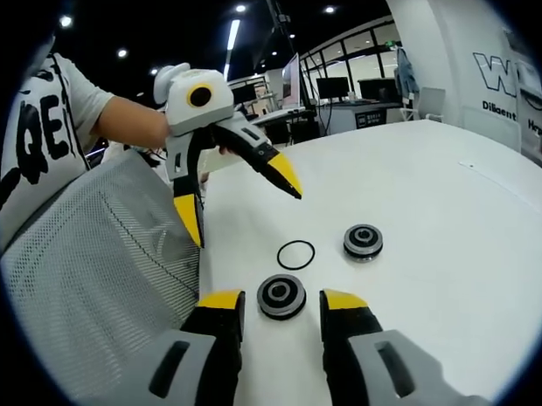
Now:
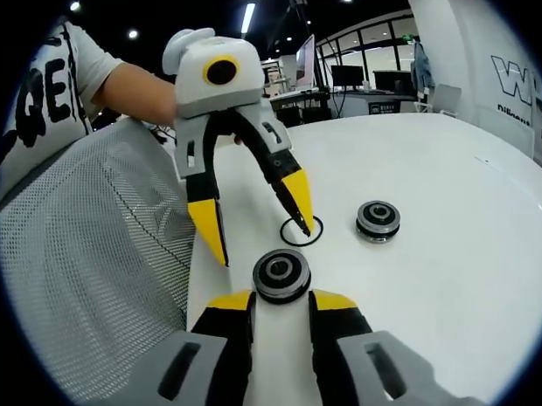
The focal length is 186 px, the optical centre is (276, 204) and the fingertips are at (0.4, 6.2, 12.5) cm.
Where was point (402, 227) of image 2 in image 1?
[386, 245]
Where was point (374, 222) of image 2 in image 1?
[359, 245]
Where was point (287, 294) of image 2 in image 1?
[287, 312]
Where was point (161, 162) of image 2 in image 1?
[158, 191]
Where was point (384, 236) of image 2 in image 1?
[369, 256]
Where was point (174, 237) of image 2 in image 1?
[172, 258]
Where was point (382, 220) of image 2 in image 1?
[366, 242]
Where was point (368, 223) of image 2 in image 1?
[354, 247]
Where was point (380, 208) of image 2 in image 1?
[364, 231]
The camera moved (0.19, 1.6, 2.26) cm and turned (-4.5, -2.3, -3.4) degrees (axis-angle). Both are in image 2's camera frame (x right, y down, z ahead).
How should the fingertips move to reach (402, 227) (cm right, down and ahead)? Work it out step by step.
Same point in image 1: (386, 245)
Lens distortion: too large to triangulate
Estimated depth ≈ 15.2 cm
Right of the camera ≈ 12.4 cm
Down from the camera ≈ 2.2 cm
From the fingertips = (right, down, depth) − fingertips = (12.4, 2.2, 15.2) − (0.4, 6.2, 12.5) = (12.0, -4.0, 2.7) cm
Between the fingers? no
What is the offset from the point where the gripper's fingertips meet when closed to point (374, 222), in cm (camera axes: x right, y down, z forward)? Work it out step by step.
Same point in image 1: (359, 245)
Lens distortion: too large to triangulate
Estimated depth ≈ 14.4 cm
Right of the camera ≈ 8.5 cm
Down from the camera ≈ 1.5 cm
From the fingertips = (right, down, depth) − fingertips = (8.5, 1.5, 14.4) − (0.4, 6.2, 12.5) = (8.1, -4.7, 1.9) cm
Between the fingers? no
